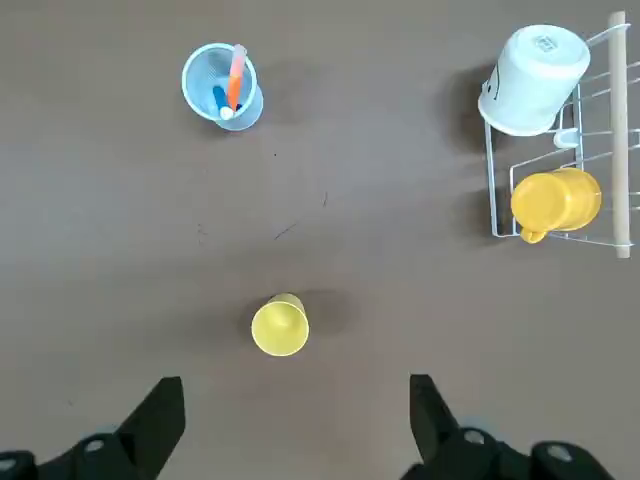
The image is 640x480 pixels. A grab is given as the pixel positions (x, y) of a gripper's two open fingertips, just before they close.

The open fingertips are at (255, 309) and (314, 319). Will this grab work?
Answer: Yes

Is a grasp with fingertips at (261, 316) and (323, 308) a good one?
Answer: No

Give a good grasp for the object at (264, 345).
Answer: [[255, 305], [313, 323]]

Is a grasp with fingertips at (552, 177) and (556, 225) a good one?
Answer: No

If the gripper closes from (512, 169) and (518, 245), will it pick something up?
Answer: No

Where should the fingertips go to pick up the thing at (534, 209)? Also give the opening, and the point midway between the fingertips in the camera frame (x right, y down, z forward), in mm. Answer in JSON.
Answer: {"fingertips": [[556, 237], [567, 163]], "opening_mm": 84, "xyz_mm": [274, -47, 438]}

